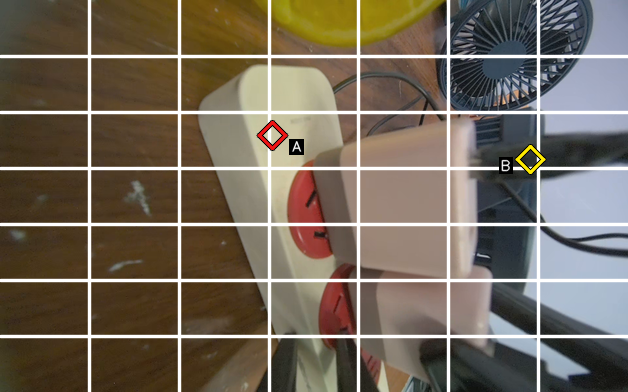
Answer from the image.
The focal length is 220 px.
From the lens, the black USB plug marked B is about 6 cm away.
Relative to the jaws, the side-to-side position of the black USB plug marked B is 5 cm to the right.
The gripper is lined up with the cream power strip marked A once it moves 1 cm to the left and 8 cm up.
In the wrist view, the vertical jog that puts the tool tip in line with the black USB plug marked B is 7 cm up.
